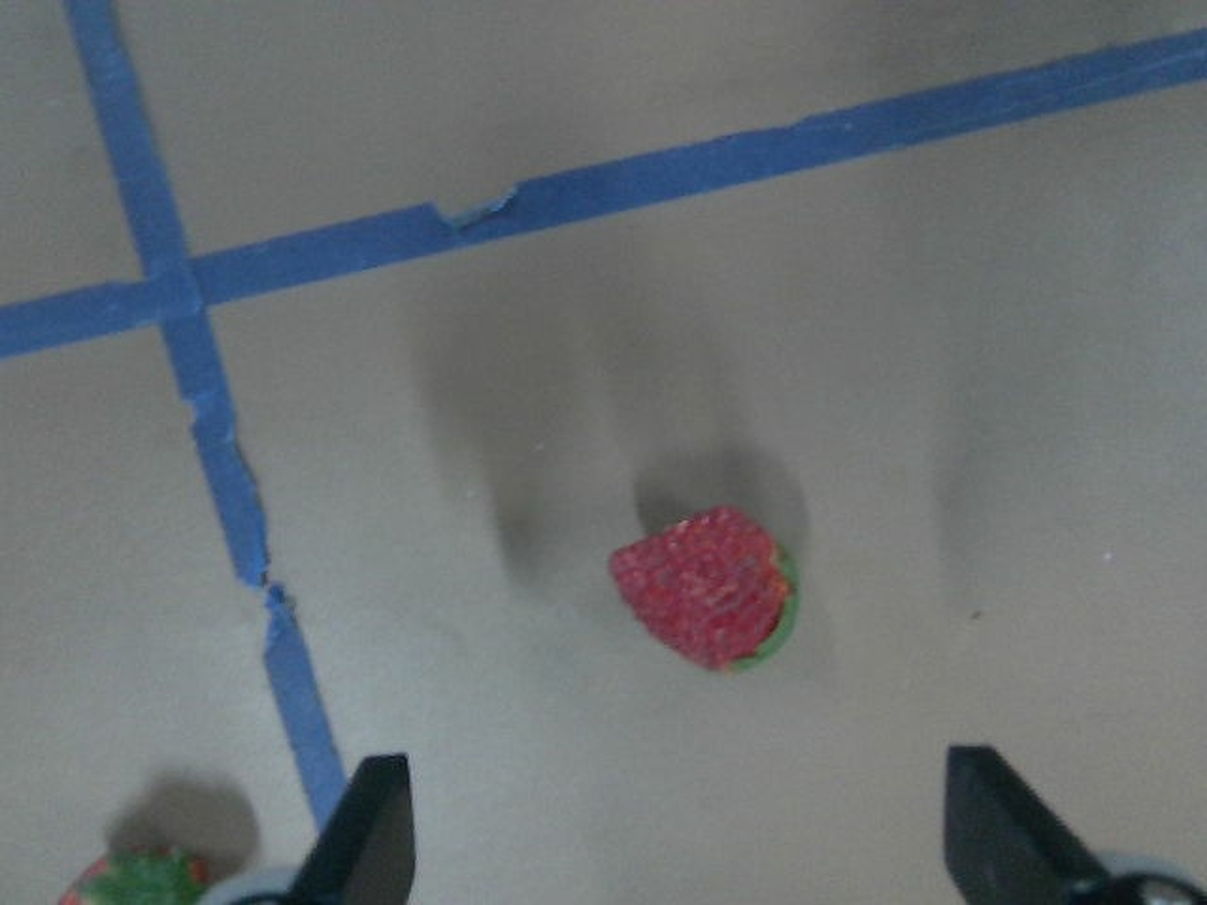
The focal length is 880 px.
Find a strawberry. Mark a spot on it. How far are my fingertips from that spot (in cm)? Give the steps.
Where the fingertips would meet: at (672, 771), depth ≈ 16.0 cm
Strawberry: at (710, 583), depth ≈ 16.6 cm
Ahead = object depth − fingertip depth = 16.6 − 16.0 = 0.6 cm
Right of the fingertips ≈ 0.7 cm
Down from the fingertips ≈ -3.4 cm
Straight-line distance = √(ahead² + right² + down²) = √(0.6² + 0.7² + (-3.4)²) = 3.5 cm
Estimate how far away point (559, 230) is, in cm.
17.7
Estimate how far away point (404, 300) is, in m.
0.177
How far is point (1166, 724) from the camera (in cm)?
20.8
